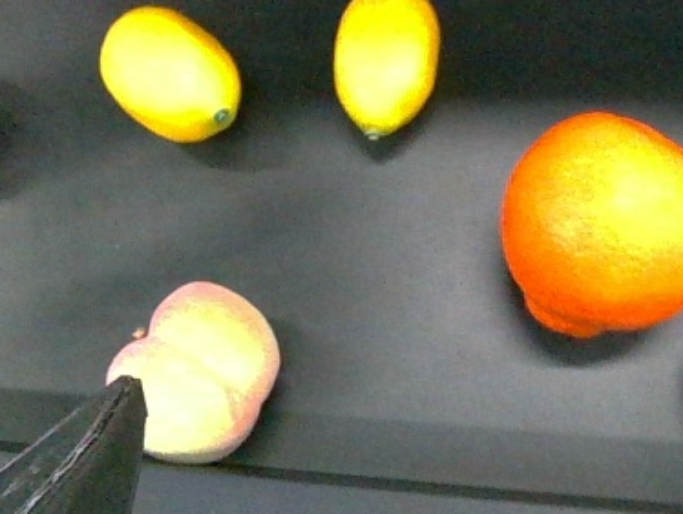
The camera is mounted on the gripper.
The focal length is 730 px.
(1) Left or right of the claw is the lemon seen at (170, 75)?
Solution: Left!
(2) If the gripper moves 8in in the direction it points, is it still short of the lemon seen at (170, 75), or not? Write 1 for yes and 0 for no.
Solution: 1
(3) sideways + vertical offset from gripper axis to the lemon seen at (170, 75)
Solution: 4.5in left, 1.6in down
